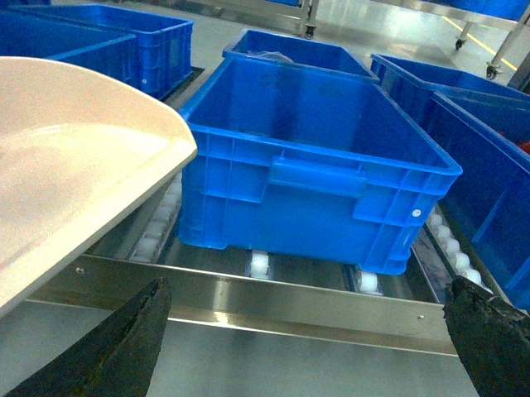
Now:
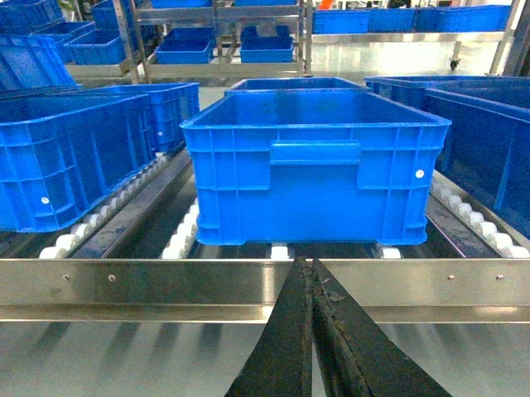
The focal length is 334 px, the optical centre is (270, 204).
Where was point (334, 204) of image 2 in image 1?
[325, 227]
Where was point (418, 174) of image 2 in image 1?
[415, 213]
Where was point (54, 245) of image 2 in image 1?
hidden
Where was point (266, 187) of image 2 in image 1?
[258, 200]
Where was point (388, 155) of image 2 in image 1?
[391, 191]
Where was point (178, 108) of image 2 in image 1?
[168, 54]
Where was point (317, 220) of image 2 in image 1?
[304, 238]
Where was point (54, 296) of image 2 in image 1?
hidden
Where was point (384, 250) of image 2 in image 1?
[363, 274]
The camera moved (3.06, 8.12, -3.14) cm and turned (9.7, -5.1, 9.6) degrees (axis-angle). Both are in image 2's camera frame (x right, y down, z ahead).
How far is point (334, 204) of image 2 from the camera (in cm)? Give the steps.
Match in image 1: (325, 227)
Lens distortion: small
Without the rotation = (325, 227) rotated by (-9.7, 5.1, -9.6) degrees = (366, 273)
Parallax in y = 273 - 204 = 69 px
Pixels from centre = 273 - 204 = 69 px
Depth = (focal length × move down - pixels from centre × move ahead) / parallax = (334 × 8.12 - 69 × (-3.14)) / 69 = (2712.08 - (-216.66)) / 69 = 2928.74 / 69 = 42.4 cm
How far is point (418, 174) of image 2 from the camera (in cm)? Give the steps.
Match in image 1: (415, 213)
Lens distortion: small
Without the rotation = (415, 213) rotated by (-9.7, 5.1, -9.6) degrees = (458, 243)
Parallax in y = 243 - 174 = 69 px
Pixels from centre = 243 - 204 = 39 px
Depth = (focal length × move down - pixels from centre × move ahead) / parallax = (334 × 8.12 - 39 × (-3.14)) / 69 = (2712.08 - (-122.46)) / 69 = 2834.54 / 69 = 41.1 cm
